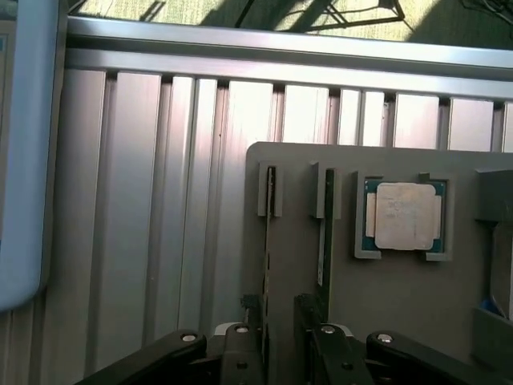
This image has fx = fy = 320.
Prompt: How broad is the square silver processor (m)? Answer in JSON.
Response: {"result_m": 0.039}

